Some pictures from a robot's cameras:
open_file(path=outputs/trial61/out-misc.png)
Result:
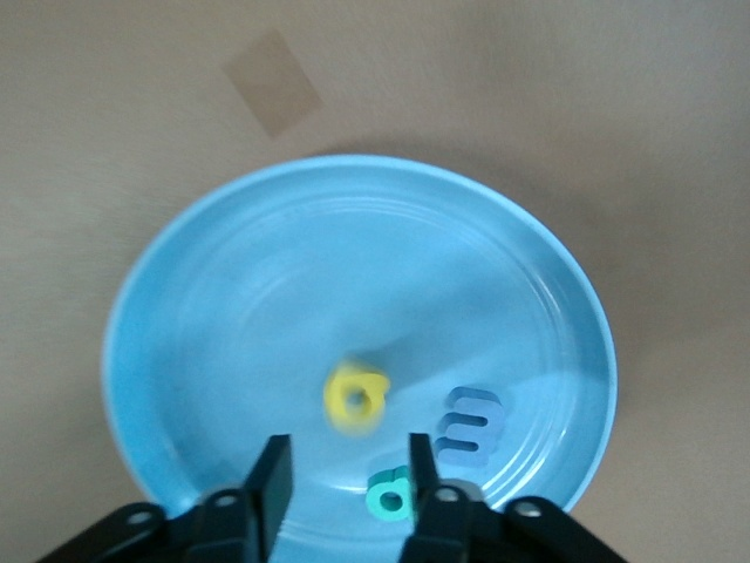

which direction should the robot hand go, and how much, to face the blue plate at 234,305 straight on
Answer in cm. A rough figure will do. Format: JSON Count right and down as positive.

{"right_cm": -5, "down_cm": -5}

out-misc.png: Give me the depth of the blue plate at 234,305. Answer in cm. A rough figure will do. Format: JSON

{"result_cm": 18}

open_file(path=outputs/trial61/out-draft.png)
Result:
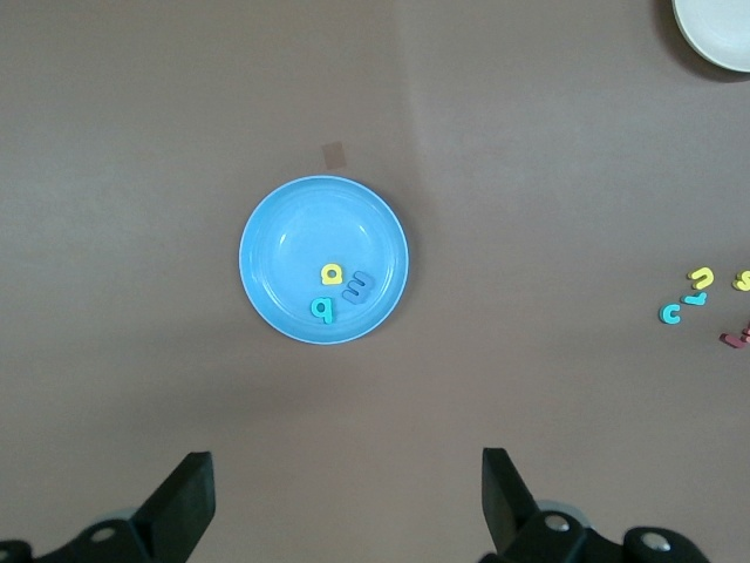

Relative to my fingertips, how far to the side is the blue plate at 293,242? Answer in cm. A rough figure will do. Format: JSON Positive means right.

{"right_cm": -9}

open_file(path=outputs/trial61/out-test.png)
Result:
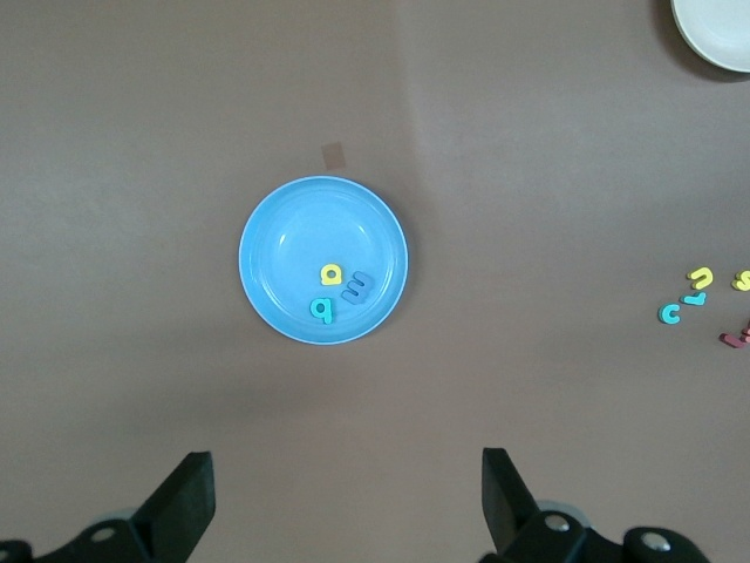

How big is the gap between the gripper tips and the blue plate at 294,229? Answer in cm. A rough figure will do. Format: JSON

{"result_cm": 41}

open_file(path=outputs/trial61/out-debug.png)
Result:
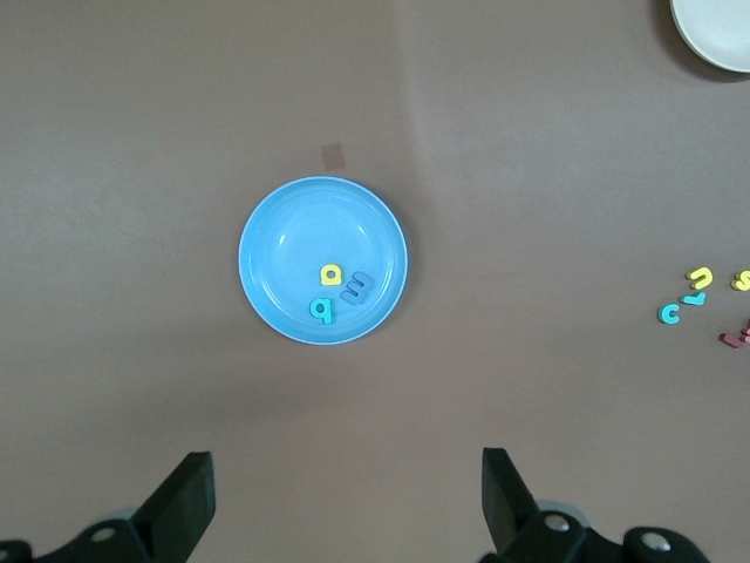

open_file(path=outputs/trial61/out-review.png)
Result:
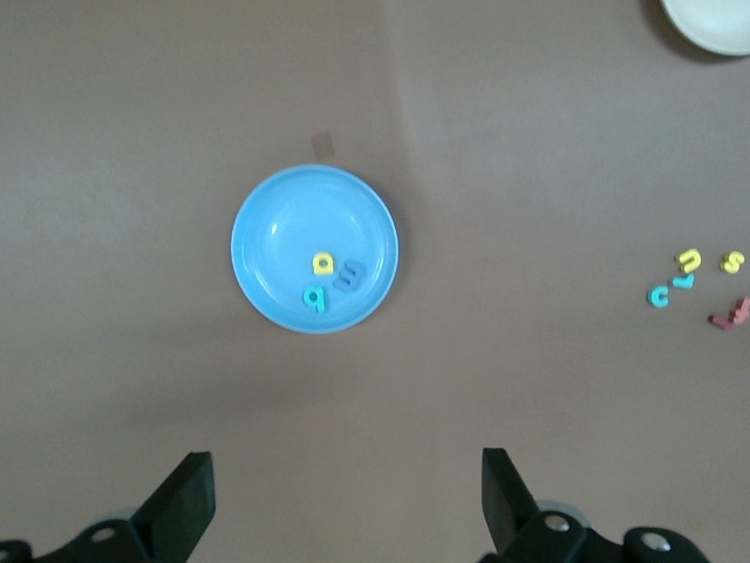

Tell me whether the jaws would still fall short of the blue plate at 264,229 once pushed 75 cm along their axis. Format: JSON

{"result": false}

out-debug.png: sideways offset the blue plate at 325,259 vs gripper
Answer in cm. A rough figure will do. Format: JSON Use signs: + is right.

{"right_cm": -6}

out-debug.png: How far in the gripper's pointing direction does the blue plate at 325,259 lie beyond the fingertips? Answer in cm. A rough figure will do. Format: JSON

{"result_cm": 39}

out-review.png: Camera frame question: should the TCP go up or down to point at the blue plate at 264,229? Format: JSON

{"result": "up"}

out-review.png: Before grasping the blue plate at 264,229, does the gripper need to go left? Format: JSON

{"result": true}

